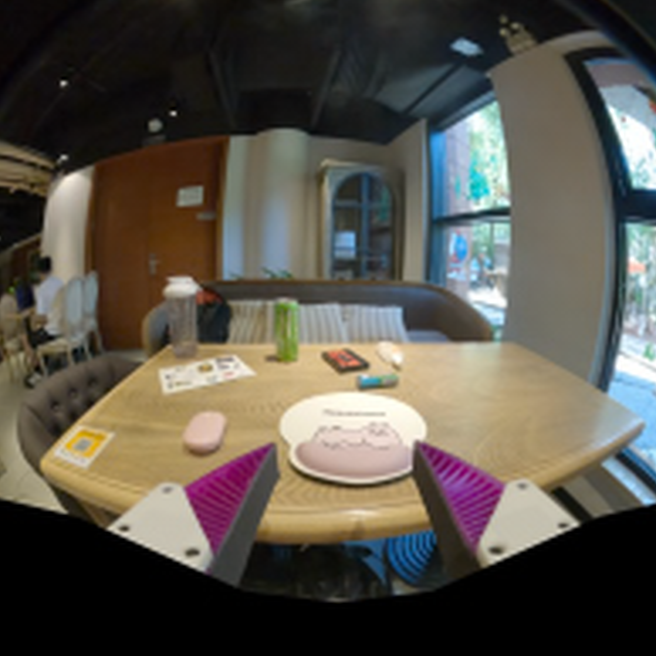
Could you estimate how far pixel (312,157) is from the camera? Round it.
Answer:
About 308 centimetres.
Check whether the camera can see a white paper.
Answer:
Yes
What depth does the camera see the wooden table near (519,407) at? Round it. Not visible? Then just say "not visible".
Answer:
About 47 centimetres from the camera.
distance camera the pink mouse
Round it. Not visible? Then just say "not visible".
Answer:
It's 38 centimetres away.
Measure how far pixel (414,133) and the sofa near (349,306) are from each other. Round it. Not visible? Then just say "not visible".
Answer:
Just about 221 centimetres.
